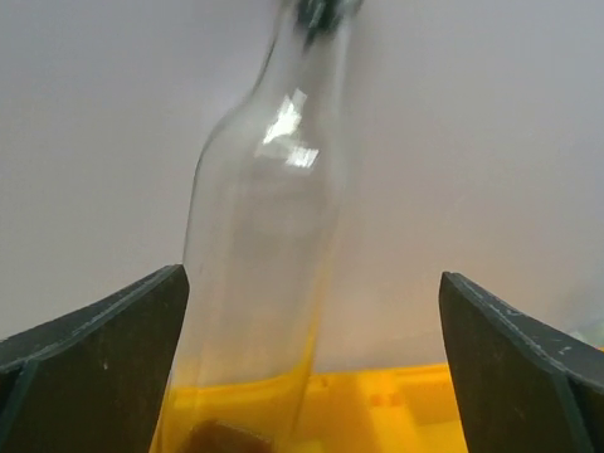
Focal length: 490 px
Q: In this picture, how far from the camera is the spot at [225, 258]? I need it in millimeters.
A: 234mm
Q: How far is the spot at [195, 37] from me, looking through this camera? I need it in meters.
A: 0.170m
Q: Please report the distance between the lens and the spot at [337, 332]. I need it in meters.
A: 0.296m
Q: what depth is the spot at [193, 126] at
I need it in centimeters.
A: 19.0cm
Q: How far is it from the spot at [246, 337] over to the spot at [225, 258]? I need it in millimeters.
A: 58mm
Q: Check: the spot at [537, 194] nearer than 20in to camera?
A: Yes
